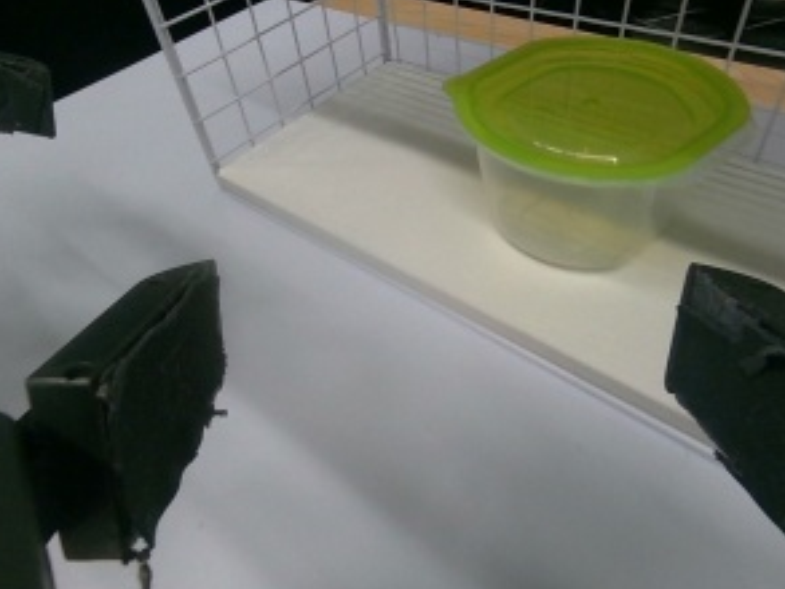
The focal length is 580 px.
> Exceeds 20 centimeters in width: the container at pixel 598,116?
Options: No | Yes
No
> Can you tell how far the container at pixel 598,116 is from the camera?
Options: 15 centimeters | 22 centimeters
22 centimeters
